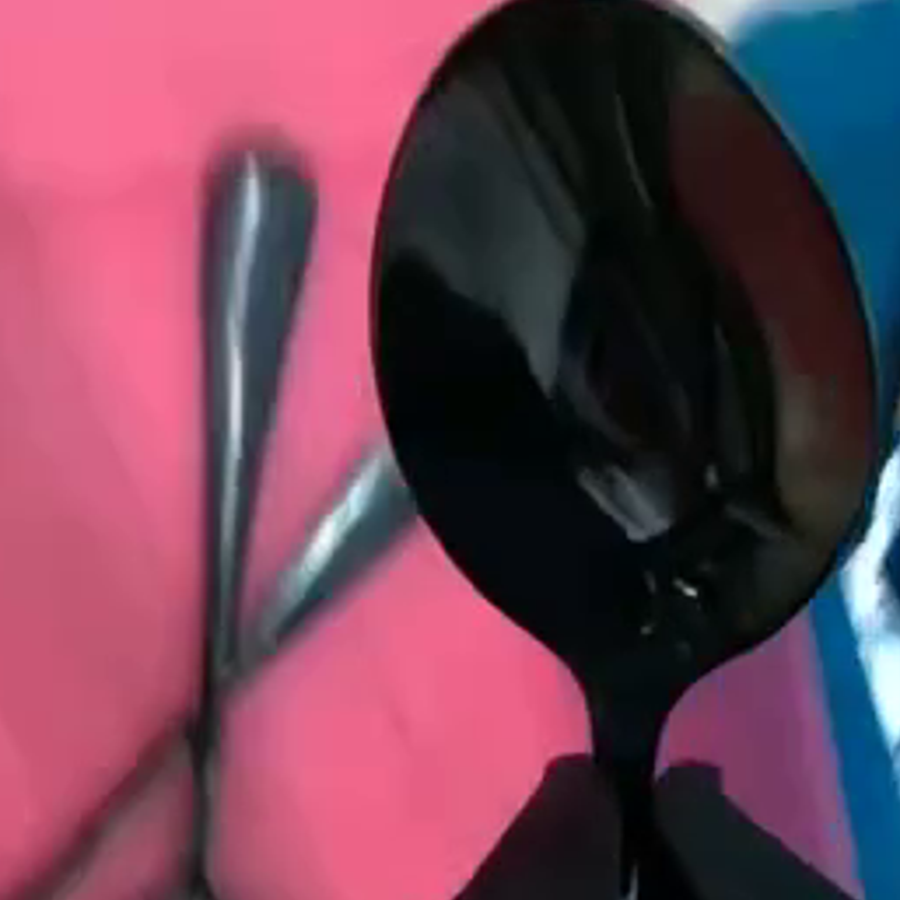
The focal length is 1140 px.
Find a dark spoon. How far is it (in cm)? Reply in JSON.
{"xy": [621, 320], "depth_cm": 8.9}
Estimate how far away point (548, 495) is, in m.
0.10
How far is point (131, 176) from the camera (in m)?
0.21
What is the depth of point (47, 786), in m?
0.21
